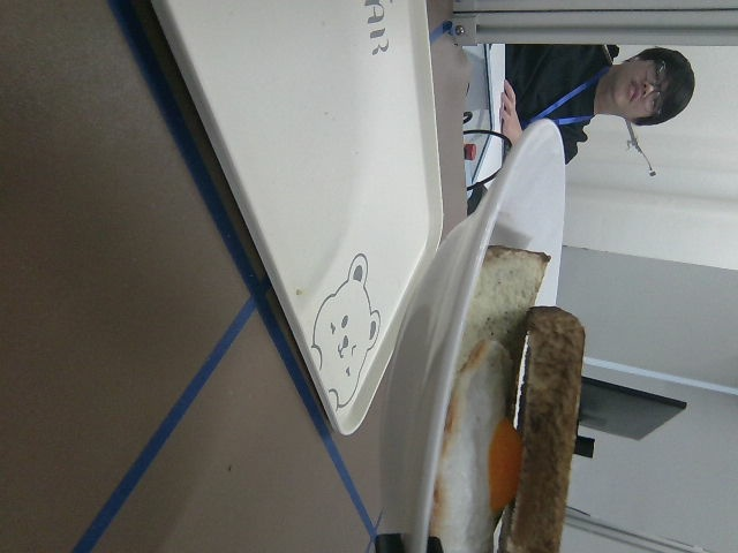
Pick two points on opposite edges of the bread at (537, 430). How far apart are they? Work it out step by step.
Actual size ~ 1.6 cm
Opposite edges: (518, 428), (574, 435)
Apparent size = sqrt((574 - 518)**2 + (435 - 428)**2) = 56 px
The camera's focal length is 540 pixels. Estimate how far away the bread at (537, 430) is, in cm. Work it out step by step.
Depth = focal length * actual size / apparent size = 540 * 1.6 / 56 = 15.4 cm
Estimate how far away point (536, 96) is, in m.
1.457
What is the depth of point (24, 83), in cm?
16.5
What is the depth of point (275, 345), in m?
0.328
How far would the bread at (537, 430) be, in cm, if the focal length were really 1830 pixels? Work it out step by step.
Depth = focal length * actual size / apparent size = 1830 * 1.6 / 56 = 52.3 cm
